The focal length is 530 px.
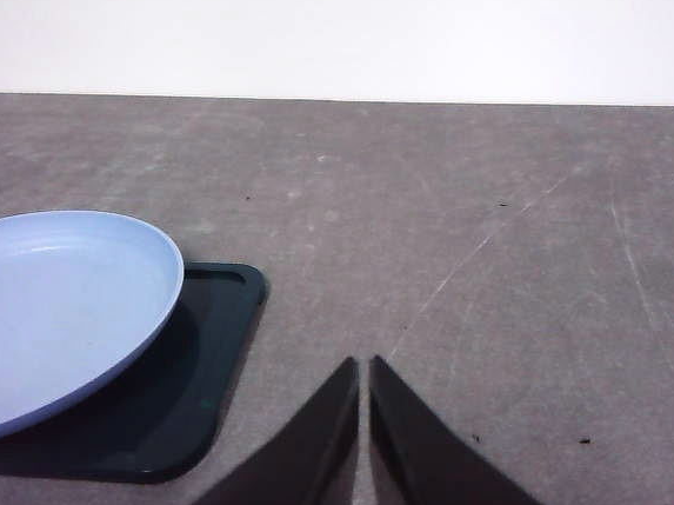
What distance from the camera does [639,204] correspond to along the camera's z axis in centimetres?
45.3

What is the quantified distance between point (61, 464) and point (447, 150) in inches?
17.42

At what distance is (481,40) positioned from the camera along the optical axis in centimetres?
63.5

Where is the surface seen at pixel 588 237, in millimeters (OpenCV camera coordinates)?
(197, -12, 410)

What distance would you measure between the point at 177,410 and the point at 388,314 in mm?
135

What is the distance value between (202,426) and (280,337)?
7.5cm

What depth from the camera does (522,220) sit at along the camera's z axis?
0.433 metres

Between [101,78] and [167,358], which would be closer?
[167,358]

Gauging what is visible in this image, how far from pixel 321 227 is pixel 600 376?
0.748 feet

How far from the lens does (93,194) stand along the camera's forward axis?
18.99 inches

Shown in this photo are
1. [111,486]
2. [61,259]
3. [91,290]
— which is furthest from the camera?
[61,259]

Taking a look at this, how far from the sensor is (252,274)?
363 millimetres

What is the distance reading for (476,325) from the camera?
0.327 metres

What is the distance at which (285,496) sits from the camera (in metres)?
0.070

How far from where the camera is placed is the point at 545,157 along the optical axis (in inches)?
21.26

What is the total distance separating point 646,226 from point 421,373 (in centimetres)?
25.6

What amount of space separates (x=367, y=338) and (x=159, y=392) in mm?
118

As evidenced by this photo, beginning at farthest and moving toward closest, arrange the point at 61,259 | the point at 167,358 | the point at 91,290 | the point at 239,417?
1. the point at 61,259
2. the point at 91,290
3. the point at 167,358
4. the point at 239,417

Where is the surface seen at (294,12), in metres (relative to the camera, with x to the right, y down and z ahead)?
(-0.051, -0.288, 0.640)

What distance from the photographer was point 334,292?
1.174ft

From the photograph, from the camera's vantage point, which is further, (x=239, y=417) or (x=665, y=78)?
(x=665, y=78)

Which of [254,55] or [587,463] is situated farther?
[254,55]

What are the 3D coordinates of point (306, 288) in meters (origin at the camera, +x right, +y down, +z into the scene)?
(-0.021, 0.025, 0.361)
